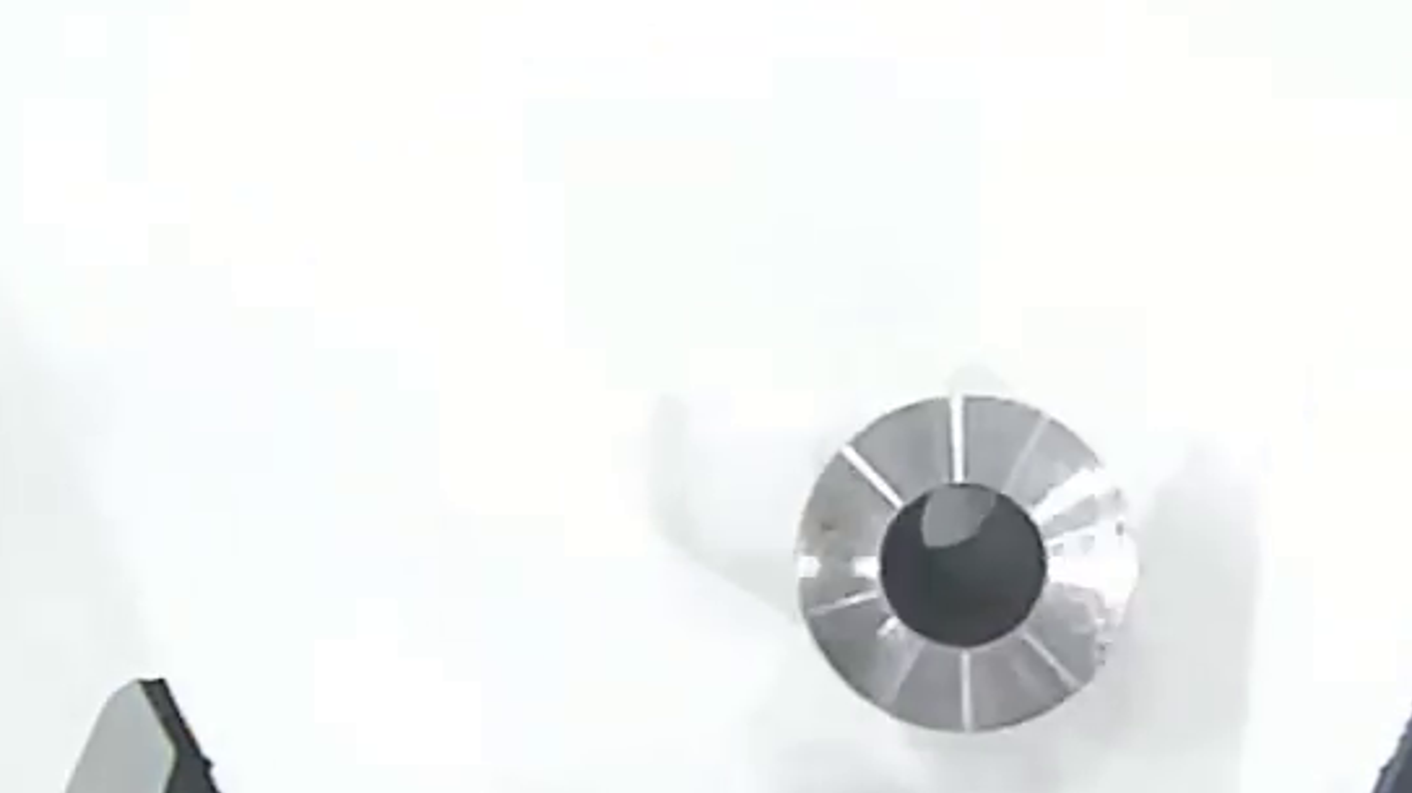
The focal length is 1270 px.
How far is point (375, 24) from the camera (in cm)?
19.2
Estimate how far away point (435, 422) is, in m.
0.201
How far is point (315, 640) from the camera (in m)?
0.211
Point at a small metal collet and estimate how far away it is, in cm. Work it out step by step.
Location: (958, 560)
Endpoints: (846, 443), (1085, 682)
Apparent span = sqrt((1085 - 846)**2 + (682 - 443)**2) = 338 px
Real span ~ 3.7 cm
Depth = focal length * real span / apparent span = 1270 * 3.7 / 338 = 13.9 cm
